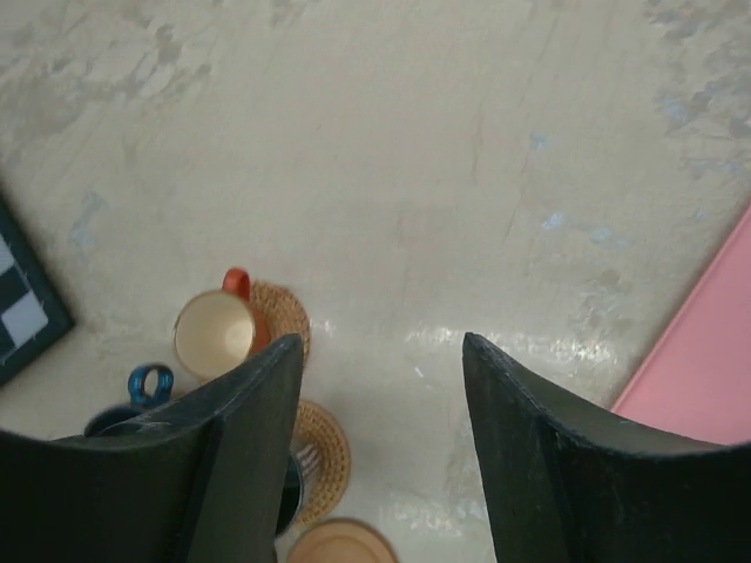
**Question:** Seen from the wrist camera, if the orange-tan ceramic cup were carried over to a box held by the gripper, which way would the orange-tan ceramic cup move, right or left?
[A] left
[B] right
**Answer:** B

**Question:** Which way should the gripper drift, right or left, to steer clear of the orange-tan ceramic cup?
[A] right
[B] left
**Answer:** A

